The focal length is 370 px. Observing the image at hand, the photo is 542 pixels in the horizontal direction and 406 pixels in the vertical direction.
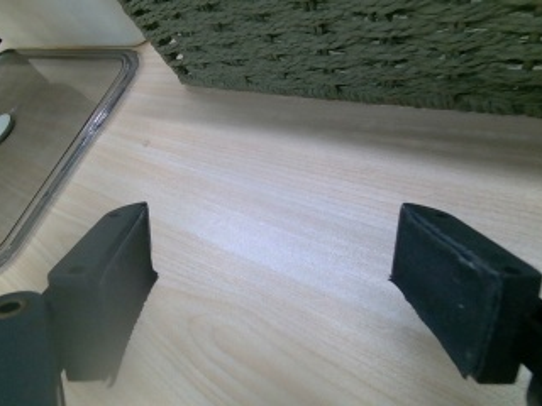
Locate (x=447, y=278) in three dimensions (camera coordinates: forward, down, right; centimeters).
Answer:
(7.7, 1.5, 3.5)

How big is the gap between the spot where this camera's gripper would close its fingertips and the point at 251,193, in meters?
0.071

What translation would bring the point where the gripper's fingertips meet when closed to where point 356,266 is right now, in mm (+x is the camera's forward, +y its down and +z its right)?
(34, 19, 34)

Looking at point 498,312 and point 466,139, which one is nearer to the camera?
point 498,312

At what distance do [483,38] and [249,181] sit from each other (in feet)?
0.360

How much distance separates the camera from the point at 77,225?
22.5 cm

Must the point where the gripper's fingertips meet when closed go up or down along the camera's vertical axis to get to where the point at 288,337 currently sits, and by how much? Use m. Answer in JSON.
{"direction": "down", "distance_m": 0.046}

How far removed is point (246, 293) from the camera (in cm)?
15.9

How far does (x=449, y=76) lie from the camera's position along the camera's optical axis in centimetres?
14.5

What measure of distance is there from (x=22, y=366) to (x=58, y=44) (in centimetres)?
40.2

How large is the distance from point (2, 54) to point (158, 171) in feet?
1.249

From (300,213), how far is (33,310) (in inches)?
4.71

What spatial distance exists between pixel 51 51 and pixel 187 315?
0.352 metres

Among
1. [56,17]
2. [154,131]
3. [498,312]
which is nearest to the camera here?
[498,312]

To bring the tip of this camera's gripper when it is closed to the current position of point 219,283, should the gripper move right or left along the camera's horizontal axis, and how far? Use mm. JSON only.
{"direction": "left", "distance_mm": 23}

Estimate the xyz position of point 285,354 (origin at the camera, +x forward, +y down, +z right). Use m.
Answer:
(0.141, 0.058, 0.005)

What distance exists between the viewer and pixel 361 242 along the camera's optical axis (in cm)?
15.0

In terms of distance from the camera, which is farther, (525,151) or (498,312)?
(525,151)

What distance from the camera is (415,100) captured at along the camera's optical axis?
164 millimetres

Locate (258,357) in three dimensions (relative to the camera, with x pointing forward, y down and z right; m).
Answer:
(0.145, 0.061, -0.005)

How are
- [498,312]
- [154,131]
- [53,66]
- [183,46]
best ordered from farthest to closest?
[53,66] > [154,131] > [183,46] > [498,312]

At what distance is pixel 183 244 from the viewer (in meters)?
0.185

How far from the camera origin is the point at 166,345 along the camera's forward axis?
16.2 cm

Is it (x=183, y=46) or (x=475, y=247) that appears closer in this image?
(x=475, y=247)

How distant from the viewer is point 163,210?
0.661ft

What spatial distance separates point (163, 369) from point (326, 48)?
0.157 m

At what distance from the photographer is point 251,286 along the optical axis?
0.523 ft
